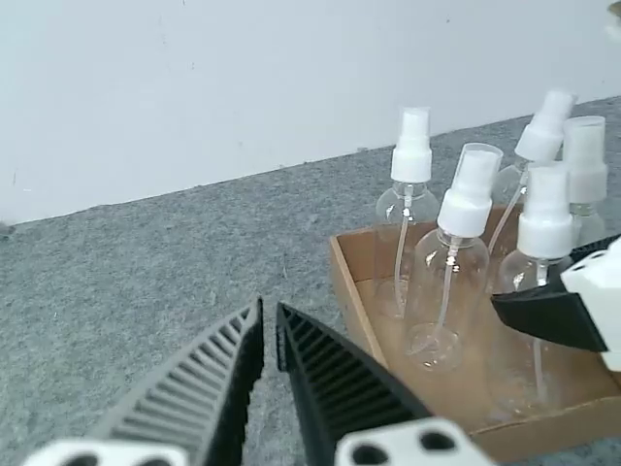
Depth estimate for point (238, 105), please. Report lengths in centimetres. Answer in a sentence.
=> The estimated depth of point (238, 105) from the camera is 50.3 cm.
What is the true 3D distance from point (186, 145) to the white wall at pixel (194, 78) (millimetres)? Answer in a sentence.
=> A straight line from point (186, 145) to the white wall at pixel (194, 78) would be 79 mm long.
